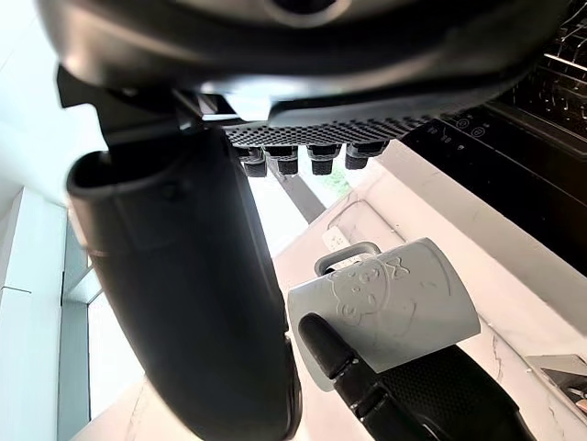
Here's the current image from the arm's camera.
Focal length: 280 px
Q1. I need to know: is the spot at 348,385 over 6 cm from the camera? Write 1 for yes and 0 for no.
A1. 1

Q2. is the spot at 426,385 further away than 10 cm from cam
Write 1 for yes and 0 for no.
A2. 1

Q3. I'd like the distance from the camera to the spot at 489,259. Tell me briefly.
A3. Relative to the camera, the spot at 489,259 sits at a depth of 28.6 cm.

